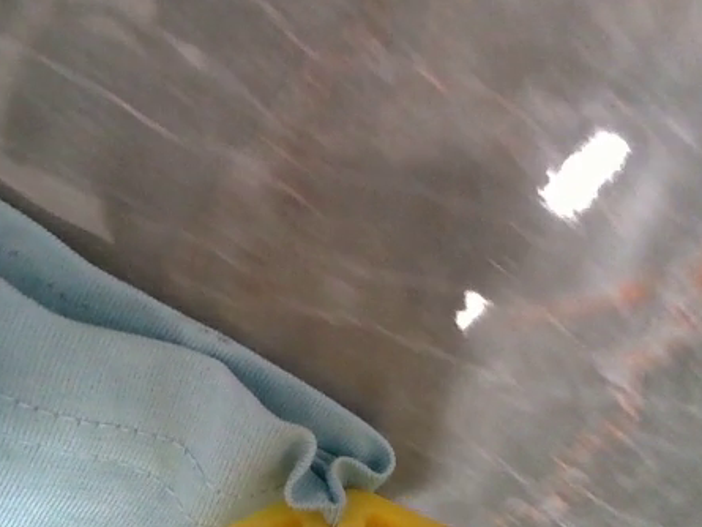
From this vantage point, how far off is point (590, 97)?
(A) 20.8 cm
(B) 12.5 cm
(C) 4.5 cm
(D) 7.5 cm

D

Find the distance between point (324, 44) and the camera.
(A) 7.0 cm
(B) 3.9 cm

A

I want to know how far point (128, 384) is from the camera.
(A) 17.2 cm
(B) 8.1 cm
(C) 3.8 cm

B

